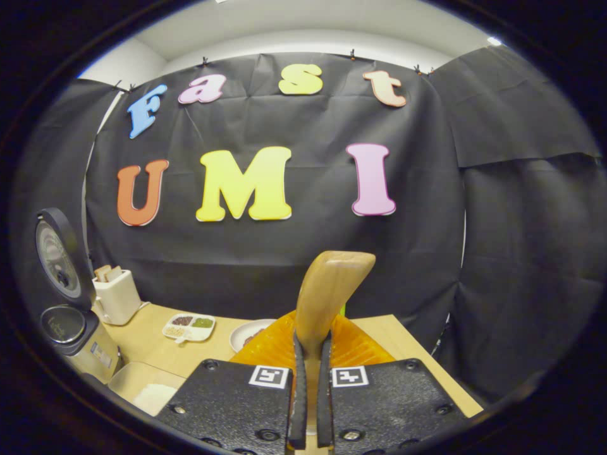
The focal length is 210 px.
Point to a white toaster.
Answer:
(115, 294)

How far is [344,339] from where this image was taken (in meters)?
0.09

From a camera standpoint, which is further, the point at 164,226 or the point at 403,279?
the point at 403,279

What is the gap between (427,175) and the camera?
25.61 inches

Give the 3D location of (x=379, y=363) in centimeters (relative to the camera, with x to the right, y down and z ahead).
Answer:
(3.0, 6.1, 5.9)

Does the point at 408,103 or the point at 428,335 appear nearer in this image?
the point at 408,103

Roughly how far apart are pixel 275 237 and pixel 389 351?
514 mm

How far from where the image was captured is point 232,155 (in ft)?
2.15

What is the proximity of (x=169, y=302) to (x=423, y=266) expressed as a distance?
1.02 m

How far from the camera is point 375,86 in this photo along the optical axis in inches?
24.78

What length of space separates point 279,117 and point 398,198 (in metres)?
0.55

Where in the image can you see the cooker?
(68, 316)

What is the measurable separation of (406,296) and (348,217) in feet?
1.47

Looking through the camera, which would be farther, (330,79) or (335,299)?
(330,79)

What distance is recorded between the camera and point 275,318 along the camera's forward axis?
661 mm

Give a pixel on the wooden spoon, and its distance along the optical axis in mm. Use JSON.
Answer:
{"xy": [327, 294], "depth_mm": 85}

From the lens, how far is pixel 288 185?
66.4cm

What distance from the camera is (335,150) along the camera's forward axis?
658 mm

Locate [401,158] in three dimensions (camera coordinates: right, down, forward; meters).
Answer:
(0.355, -0.289, 0.638)

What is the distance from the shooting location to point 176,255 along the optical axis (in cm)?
62.9
